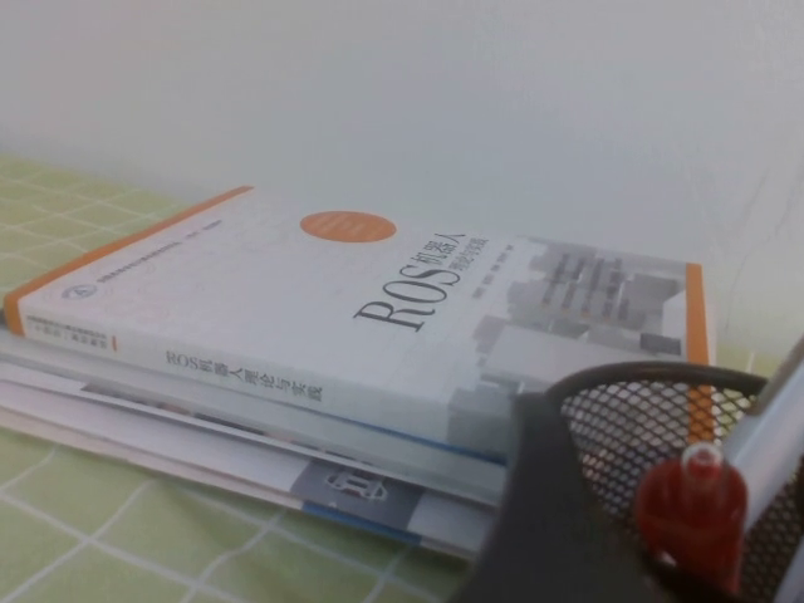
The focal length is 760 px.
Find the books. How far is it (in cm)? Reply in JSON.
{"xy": [314, 325], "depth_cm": 29.1}
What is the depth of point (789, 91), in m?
0.401
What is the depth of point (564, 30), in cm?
44.1
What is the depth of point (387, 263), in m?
0.356
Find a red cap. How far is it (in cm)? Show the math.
Position in the image: (689, 513)
Endpoints: (633, 508), (744, 520)
Apparent span = sqrt((744 - 633)^2 + (520 - 508)^2) = 112 px
Actual span: about 1.6 cm
Depth = focal length * actual span / apparent span = 760 * 1.6 / 112 = 10.9 cm
